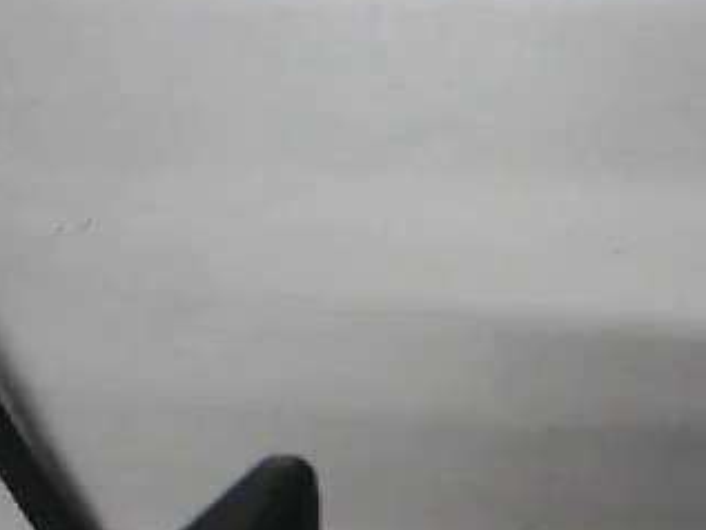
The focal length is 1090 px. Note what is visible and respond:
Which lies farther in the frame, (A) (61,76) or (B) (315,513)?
(A) (61,76)

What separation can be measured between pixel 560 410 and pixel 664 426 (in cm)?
1.9

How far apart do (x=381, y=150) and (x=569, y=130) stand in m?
0.034

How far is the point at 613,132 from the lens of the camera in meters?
0.182

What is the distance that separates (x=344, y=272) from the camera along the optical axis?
20.2 cm

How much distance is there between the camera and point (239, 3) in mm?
199

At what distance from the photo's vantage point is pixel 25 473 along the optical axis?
23.1 centimetres

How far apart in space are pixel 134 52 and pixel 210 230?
0.114ft

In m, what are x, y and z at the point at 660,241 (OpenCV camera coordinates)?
(0.052, -0.004, 0.183)

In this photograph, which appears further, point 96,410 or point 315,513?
point 96,410

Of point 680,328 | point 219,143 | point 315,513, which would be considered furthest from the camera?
point 219,143

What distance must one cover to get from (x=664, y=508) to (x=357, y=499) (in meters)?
0.058

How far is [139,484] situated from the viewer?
22.4 centimetres

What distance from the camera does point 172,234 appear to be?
21.1cm

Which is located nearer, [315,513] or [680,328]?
[315,513]

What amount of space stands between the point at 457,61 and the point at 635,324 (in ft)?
0.180

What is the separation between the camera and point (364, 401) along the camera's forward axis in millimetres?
206

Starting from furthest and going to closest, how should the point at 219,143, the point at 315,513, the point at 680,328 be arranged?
the point at 219,143 > the point at 680,328 > the point at 315,513

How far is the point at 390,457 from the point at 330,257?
0.129 ft

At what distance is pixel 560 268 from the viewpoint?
0.189 meters

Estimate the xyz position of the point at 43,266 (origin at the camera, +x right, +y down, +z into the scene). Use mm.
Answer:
(-59, 0, 221)

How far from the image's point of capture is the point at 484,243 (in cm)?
19.3

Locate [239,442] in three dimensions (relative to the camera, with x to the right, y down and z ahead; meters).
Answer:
(-0.022, 0.034, 0.215)
